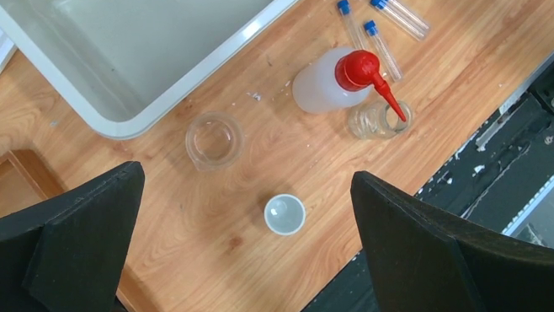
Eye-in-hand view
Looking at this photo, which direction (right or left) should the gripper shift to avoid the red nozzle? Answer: left
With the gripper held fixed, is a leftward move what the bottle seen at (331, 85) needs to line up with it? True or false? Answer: true
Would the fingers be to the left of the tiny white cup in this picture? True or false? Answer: true
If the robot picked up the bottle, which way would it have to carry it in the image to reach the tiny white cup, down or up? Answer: down
